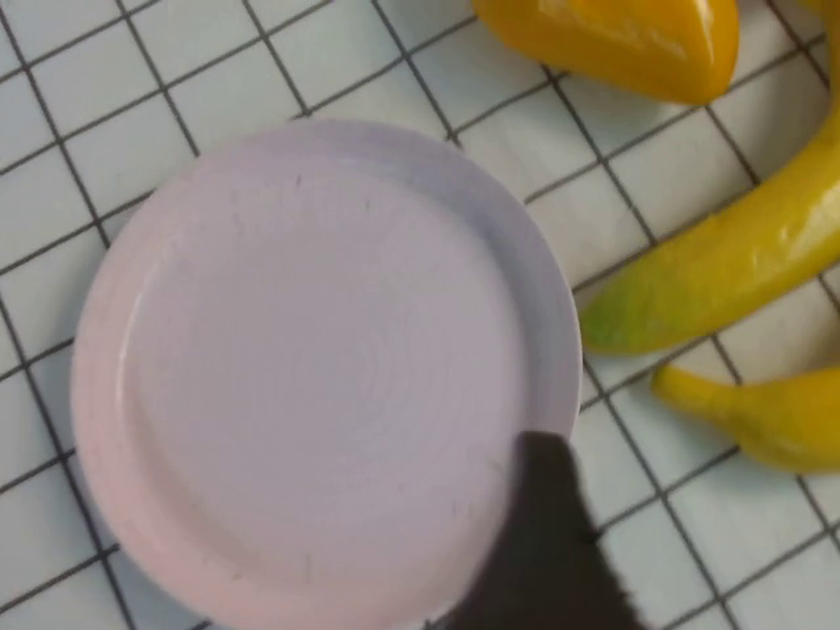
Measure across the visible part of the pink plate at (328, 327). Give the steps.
True span ≈ 19.0 cm
Opposite edges: (173, 594), (461, 157)
Span in pixels = √((461 - 173)² + (594 - 157)²) = 523 px
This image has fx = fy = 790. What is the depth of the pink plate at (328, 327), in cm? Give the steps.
Depth = focal length × true span / span in pixels = 790 × 19.0 / 523 = 28.7 cm
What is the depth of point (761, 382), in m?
0.28
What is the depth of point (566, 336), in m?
0.29
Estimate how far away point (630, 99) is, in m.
0.33
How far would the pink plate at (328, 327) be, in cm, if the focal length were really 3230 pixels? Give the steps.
Depth = focal length × true span / span in pixels = 3230 × 19.0 / 523 = 117.3 cm
